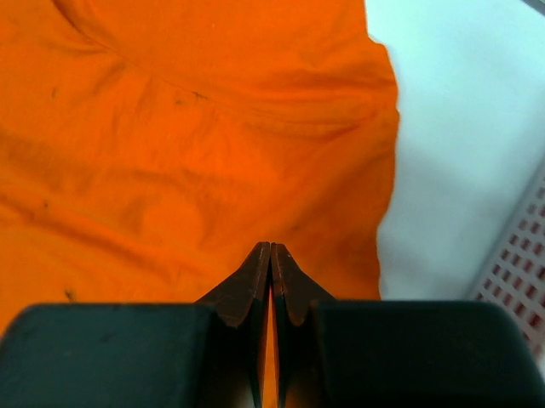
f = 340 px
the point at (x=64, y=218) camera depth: 211 millimetres
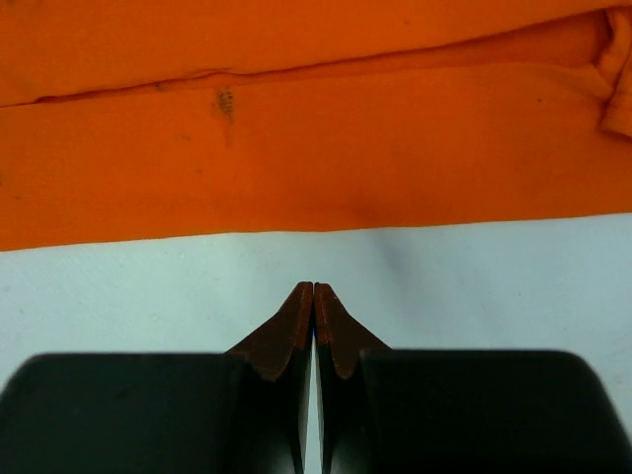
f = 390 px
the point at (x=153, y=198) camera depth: 218 millimetres
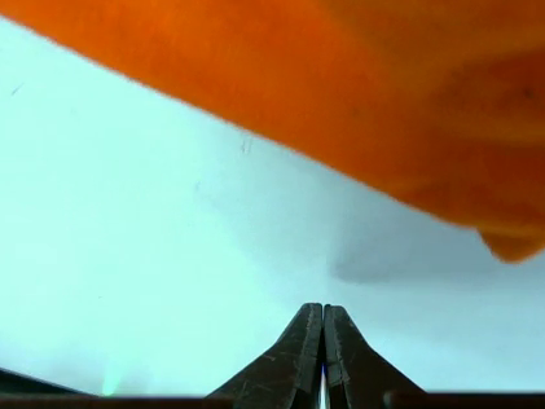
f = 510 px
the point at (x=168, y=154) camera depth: 125 millimetres
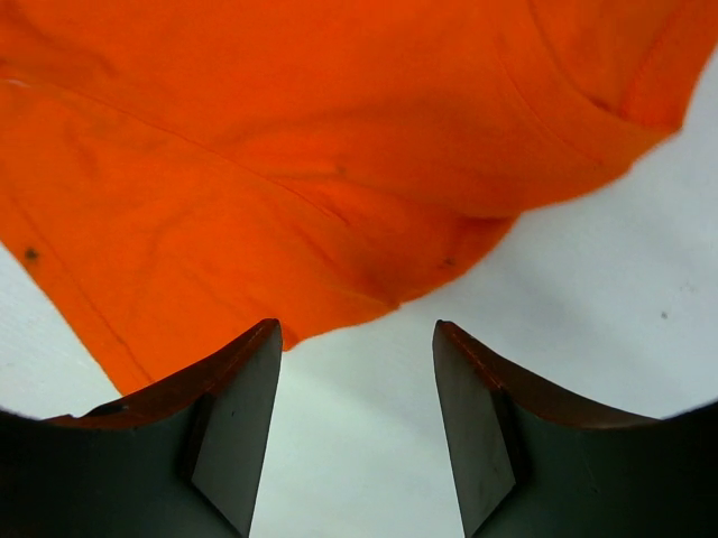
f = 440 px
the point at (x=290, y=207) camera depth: 197 millimetres
